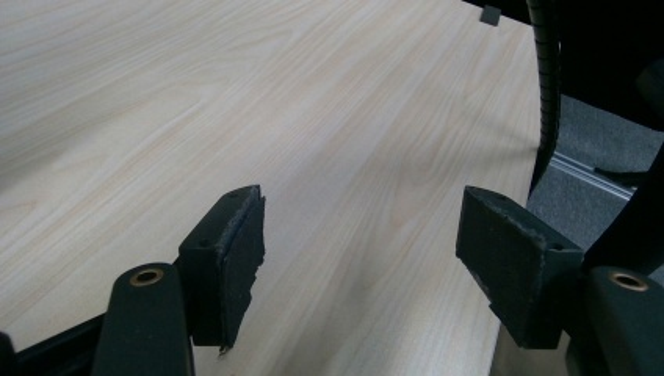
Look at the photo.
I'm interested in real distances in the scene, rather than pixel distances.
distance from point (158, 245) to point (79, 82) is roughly 150 mm
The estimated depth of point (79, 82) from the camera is 236 mm.
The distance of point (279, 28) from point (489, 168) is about 221 mm.
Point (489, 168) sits 238 mm from the camera.
